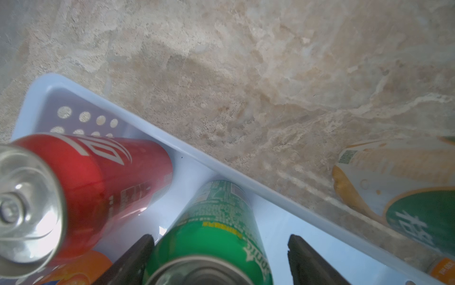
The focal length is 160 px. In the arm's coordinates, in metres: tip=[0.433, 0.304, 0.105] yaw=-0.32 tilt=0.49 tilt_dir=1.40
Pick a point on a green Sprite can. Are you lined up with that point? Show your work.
Green Sprite can: pixel (211, 249)
Going straight down, the gripper lands at: (227, 201)
Gap right in the picture ≈ -0.001 m
Gap up in the picture ≈ 0.013 m (measured in the arm's xy plane; from this camera angle, the point appears below the landing spot)
Picture right, in the arm's axes = (cos(yaw), sin(yaw)) = (cos(-0.32), sin(-0.32)) = (0.949, -0.315)
Picture up, in the arm's axes = (-sin(yaw), cos(yaw)) = (0.315, 0.949)
Move = gap right · picture right + gap up · picture up = -0.001 · (0.949, -0.315) + 0.013 · (0.315, 0.949) = (0.003, 0.013) m
New position = tip + move = (0.433, 0.304) + (0.003, 0.013) = (0.436, 0.317) m
Distance to move = √(0.003² + 0.013²) = 0.013 m
Lined up (within 0.02 m)? 0.013 < 0.02, so yes
